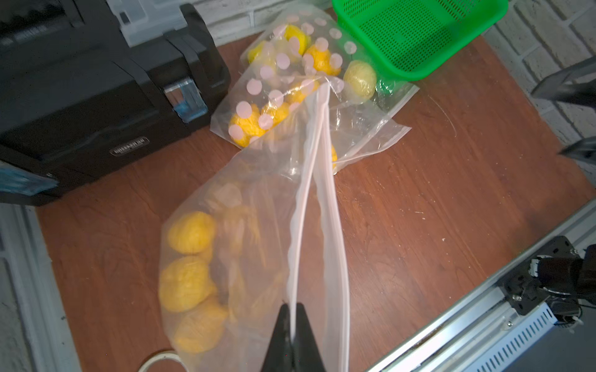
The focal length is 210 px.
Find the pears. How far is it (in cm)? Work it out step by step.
Location: (189, 231)
Edge pixels: (181, 218), (205, 249)
Size in the image = √((205 - 181)² + (249 - 218)²) = 39 px
Real size ≈ 6.3 cm
Depth = focal length · real size / size in the image = 210 · 6.3 / 39 = 33.9 cm
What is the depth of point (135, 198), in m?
0.405
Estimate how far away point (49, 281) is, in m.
0.368
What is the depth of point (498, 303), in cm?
42.9
